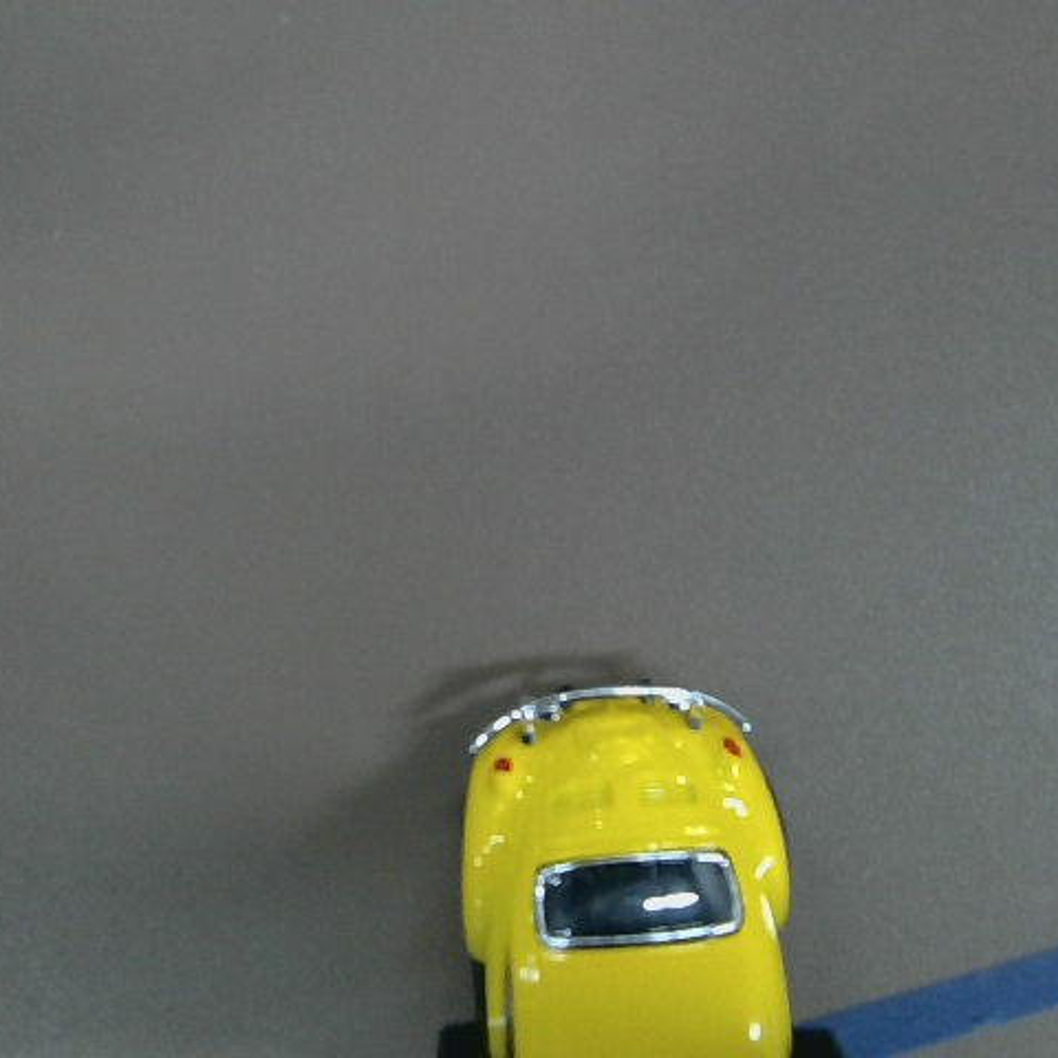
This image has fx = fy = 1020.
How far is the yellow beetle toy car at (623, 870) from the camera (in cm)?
13.9
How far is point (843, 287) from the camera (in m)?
0.167
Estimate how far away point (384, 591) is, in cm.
16.5
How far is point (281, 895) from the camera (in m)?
0.165
